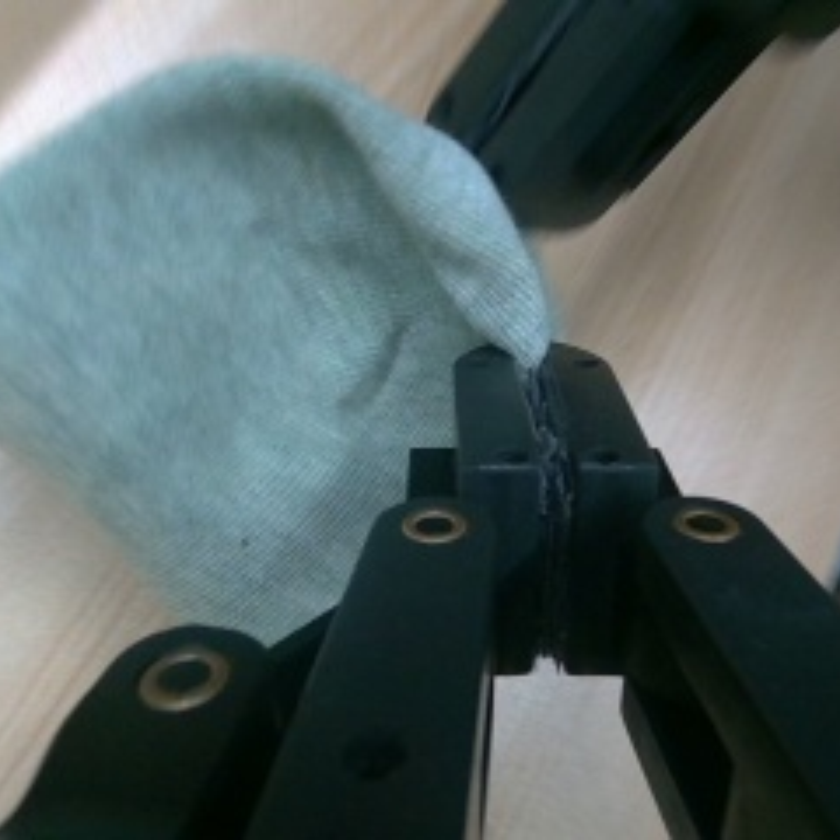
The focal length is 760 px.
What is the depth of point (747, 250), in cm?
16.0
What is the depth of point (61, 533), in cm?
11.6
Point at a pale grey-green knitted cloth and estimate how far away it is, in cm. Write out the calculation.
Pixel: (190, 306)
Opposite edges: (74, 488), (393, 112)
Size in the image = sqrt((393 - 74)^2 + (488 - 112)^2) = 493 px
Actual size: about 6.0 cm
Distance = focal length * actual size / size in the image = 760 * 6.0 / 493 = 9.2 cm
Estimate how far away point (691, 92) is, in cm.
8.8
